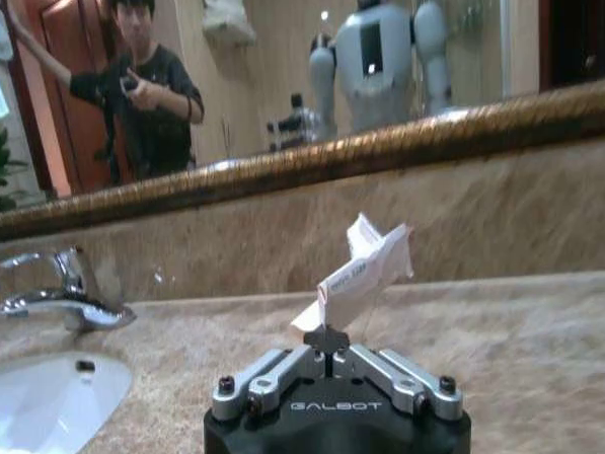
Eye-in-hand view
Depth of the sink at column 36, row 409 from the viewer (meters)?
About 0.395 m.
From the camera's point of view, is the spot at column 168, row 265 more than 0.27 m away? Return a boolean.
True
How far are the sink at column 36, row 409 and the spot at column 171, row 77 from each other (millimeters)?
approx 1383 mm
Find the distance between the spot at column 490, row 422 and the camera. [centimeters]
I'd estimate 25.5 cm.
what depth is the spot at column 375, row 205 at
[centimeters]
Approximately 48.0 cm.
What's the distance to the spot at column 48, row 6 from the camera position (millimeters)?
Around 2110 mm.
